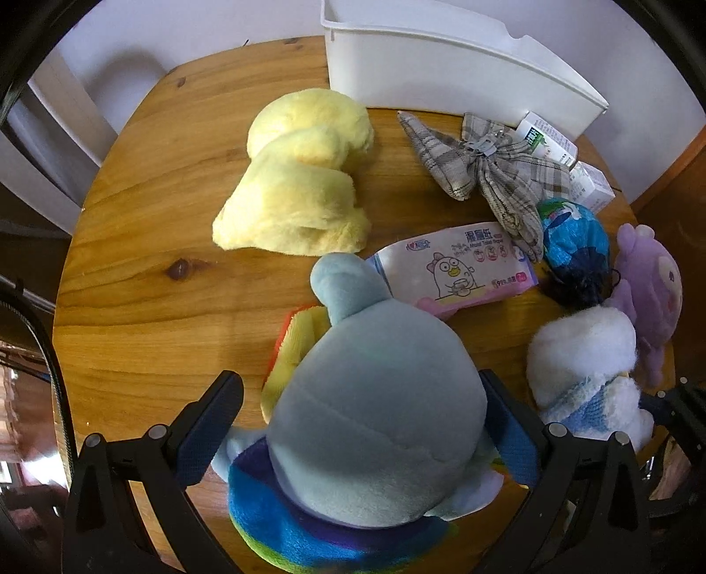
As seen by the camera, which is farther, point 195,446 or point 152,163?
point 152,163

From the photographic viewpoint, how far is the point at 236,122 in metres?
0.192

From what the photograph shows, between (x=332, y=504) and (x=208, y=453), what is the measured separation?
1.77 inches

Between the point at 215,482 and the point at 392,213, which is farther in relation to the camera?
the point at 392,213

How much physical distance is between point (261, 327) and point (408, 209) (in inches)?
4.48

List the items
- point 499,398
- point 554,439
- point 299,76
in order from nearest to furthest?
point 554,439
point 499,398
point 299,76

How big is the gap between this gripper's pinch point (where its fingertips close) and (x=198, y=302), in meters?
0.093

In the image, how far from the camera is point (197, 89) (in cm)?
21.7

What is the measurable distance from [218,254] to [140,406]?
4.13 inches

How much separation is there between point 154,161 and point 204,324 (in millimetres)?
176

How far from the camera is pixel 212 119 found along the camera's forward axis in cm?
19.5

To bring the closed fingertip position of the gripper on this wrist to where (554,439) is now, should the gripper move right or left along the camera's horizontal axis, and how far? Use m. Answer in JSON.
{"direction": "right", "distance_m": 0.061}

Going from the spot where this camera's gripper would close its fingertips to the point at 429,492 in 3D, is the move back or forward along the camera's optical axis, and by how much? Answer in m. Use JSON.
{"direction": "back", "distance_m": 0.071}

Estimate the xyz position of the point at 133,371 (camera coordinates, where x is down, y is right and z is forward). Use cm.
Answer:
(4.5, -13.3, 11.9)

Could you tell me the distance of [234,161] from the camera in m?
0.172

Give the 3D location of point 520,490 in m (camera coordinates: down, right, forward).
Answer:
(0.125, 0.108, 0.115)

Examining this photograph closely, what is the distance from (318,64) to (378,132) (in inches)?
6.92

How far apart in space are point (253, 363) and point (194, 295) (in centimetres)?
5.4

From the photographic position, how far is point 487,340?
0.145 metres

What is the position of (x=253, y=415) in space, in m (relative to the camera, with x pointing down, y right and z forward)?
(0.060, -0.050, 0.121)

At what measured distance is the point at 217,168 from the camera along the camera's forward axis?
0.559 ft

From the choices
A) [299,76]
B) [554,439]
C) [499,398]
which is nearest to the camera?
[554,439]

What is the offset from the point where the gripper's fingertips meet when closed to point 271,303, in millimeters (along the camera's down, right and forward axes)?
(-31, -43, 8)

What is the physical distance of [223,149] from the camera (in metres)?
0.178

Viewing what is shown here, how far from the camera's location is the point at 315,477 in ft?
0.204

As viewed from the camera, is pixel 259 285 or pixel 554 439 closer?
pixel 554 439

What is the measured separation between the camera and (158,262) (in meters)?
0.142
